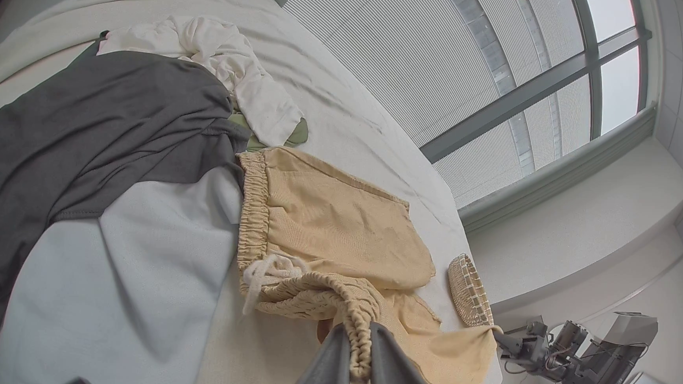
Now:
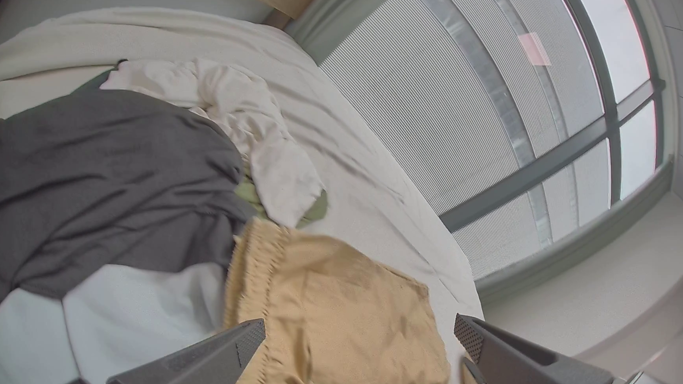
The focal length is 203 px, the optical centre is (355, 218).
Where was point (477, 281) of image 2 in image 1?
[460, 210]
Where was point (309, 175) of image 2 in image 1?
[288, 104]
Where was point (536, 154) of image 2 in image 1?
[518, 84]
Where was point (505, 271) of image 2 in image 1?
[487, 199]
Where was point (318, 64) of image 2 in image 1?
[281, 5]
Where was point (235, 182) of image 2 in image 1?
[228, 110]
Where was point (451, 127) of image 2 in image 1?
[426, 58]
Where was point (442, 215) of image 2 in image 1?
[422, 147]
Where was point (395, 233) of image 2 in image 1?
[375, 157]
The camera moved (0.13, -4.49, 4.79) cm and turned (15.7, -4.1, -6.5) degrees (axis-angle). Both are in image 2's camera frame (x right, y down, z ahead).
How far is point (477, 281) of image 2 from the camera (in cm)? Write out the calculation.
In image 1: (460, 210)
Lens distortion: too large to triangulate
Depth by eye ≈ 160.7 cm
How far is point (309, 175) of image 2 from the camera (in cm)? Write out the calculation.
In image 1: (288, 104)
Lens distortion: too large to triangulate
Depth by eye ≈ 31.3 cm
